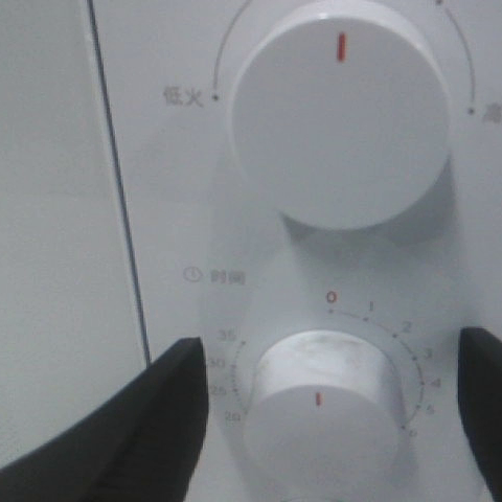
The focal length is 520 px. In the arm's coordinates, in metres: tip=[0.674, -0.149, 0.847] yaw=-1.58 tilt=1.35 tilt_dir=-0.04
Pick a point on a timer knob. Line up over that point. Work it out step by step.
Timer knob: pixel (320, 402)
Where the gripper would land: (327, 367)
Offset right in the image ~ -0.002 m
Offset up in the image ~ -0.009 m
Image right, in the arm's axes = (cos(yaw), sin(yaw)) = (cos(-1.58), sin(-1.58)) = (-0.009, -1.000)
Image up, in the arm's axes = (-sin(yaw), cos(yaw)) = (1.000, -0.009)
Move = offset right * image right + offset up * image up = -0.002 * (-0.009, -1.000) + (-0.009) * (1.000, -0.009) = (-0.009, 0.002) m
Goal = tip + move = (0.674, -0.149) + (-0.009, 0.002) = (0.665, -0.147) m
Distance to move = sqrt((-0.009)**2 + 0.002**2) = 0.009 m
Already lined up (within 0.02 m)? 0.009 < 0.02, so yes
